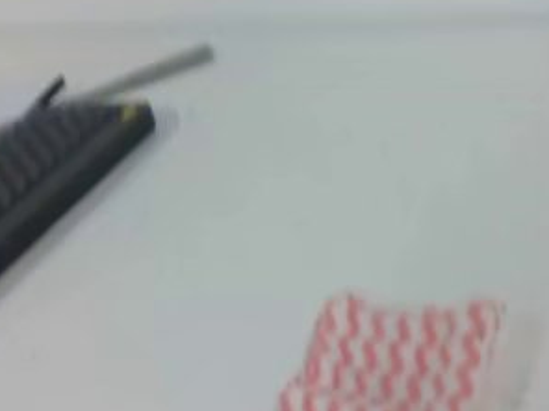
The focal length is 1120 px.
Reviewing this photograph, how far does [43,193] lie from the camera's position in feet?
2.639

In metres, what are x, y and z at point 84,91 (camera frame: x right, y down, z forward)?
(-0.166, -0.100, 0.986)

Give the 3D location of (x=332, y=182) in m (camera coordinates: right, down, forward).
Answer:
(0.039, -0.016, 0.761)

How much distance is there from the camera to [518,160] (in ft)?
2.407

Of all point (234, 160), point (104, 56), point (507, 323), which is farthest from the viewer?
point (104, 56)

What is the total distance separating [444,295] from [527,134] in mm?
172

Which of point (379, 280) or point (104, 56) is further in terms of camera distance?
point (104, 56)

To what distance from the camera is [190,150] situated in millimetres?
846

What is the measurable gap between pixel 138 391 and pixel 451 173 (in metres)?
0.256

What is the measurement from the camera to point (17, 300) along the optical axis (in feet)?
2.385

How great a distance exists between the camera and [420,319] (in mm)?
611

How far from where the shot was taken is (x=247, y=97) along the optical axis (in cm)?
89.8

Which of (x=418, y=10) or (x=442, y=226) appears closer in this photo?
(x=442, y=226)

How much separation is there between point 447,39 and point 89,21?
36.5cm

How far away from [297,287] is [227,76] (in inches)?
12.28

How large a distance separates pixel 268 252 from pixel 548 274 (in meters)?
0.175

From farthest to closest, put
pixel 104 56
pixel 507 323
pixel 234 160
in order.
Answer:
pixel 104 56
pixel 234 160
pixel 507 323

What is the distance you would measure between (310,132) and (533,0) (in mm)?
213

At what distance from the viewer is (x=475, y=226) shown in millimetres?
685

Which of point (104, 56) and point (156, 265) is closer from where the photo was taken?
point (156, 265)

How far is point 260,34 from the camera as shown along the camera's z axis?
990mm

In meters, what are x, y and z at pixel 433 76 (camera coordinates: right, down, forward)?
(0.119, -0.097, 0.853)

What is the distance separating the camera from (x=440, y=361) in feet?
1.898
